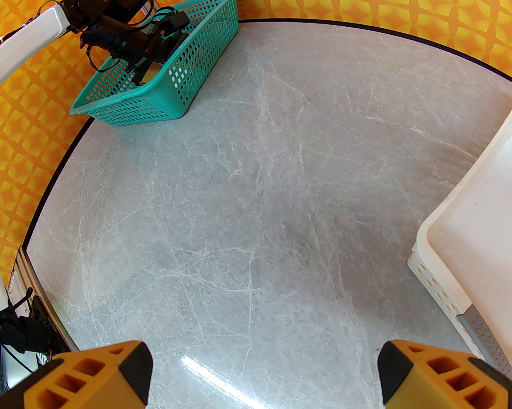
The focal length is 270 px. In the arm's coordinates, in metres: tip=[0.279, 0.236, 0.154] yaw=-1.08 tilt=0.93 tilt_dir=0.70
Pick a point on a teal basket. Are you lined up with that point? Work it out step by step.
Teal basket: pixel (111, 98)
Where the gripper would land if it went straight down: (308, 341)
Error right in the picture ≈ -0.239 m
Error up in the picture ≈ 0.299 m
Picture right, in the arm's axes = (cos(yaw), sin(yaw)) = (cos(-1.08), sin(-1.08)) = (0.471, -0.882)
Picture up, in the arm's axes = (-sin(yaw), cos(yaw)) = (0.882, 0.471)
Move = error right × picture right + error up × picture up = -0.239 × (0.471, -0.882) + 0.299 × (0.882, 0.471) = (0.151, 0.352) m
Target = tip + move = (0.279, 0.236) + (0.151, 0.352) = (0.430, 0.588) m
Length of the move = √(0.151² + 0.352²) = 0.383 m
Lined up (within 0.02 m)? 0.383 ≥ 0.02, so no
